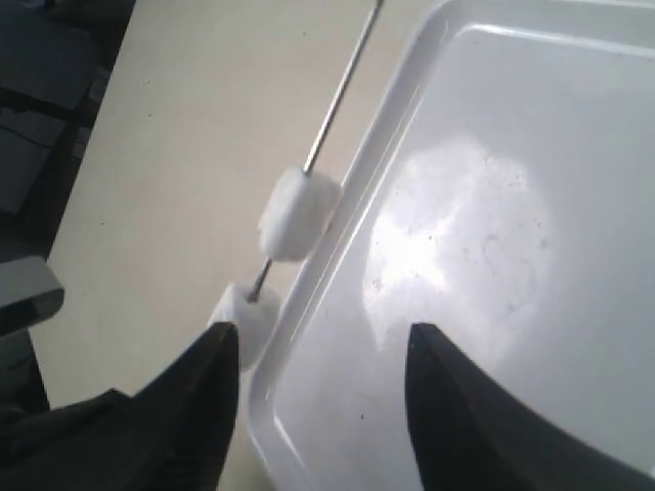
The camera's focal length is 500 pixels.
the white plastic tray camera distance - 0.206 m
